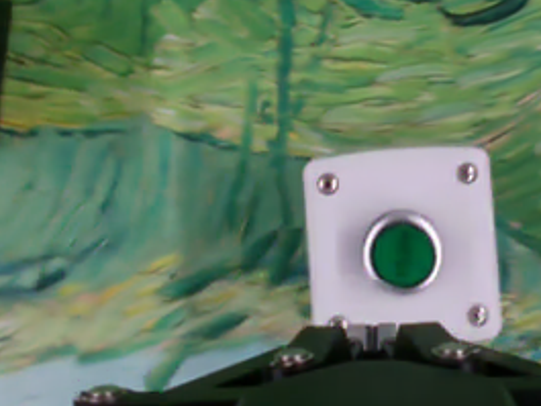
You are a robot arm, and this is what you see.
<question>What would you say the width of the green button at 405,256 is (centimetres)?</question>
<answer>My estimate is 2.4 centimeters.</answer>
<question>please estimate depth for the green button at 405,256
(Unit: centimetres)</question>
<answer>It's roughly 33.3 centimeters from the lens.</answer>
